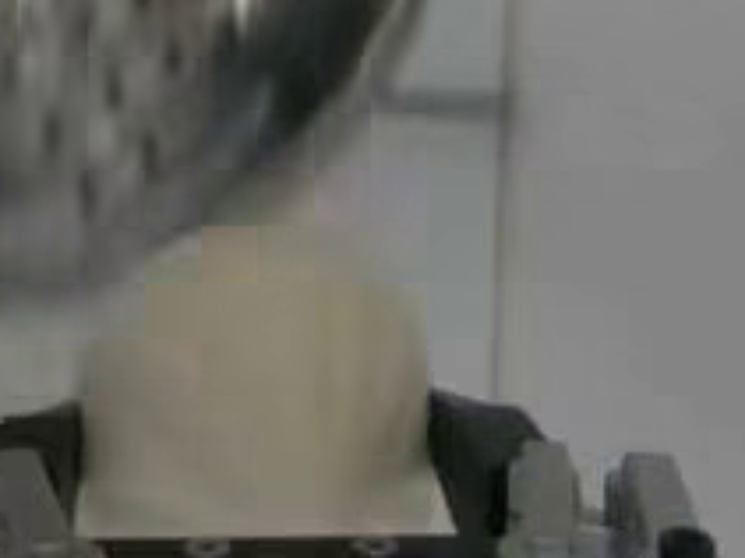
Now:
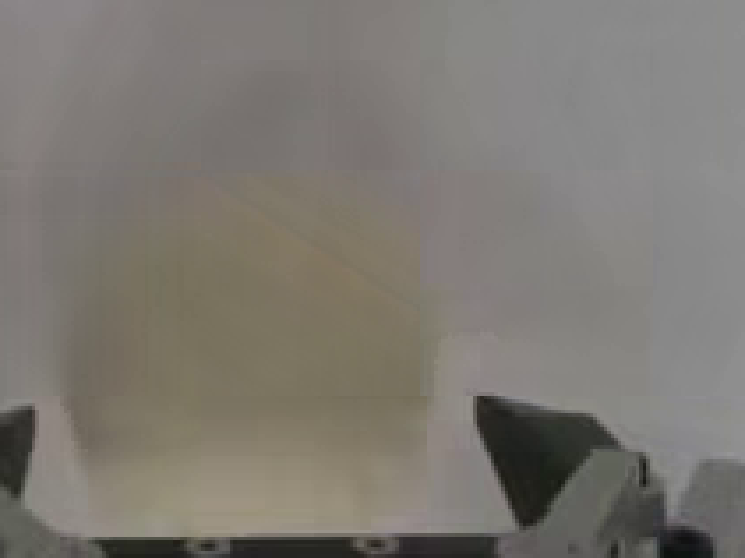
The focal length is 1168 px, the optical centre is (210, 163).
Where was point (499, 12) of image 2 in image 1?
out of view
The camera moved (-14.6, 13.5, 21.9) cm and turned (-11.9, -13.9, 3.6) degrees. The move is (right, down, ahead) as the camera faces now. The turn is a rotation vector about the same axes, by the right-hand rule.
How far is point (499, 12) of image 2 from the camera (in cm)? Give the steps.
Match in image 1: out of view, so can't triangulate
Depth ≈ 26.2 cm
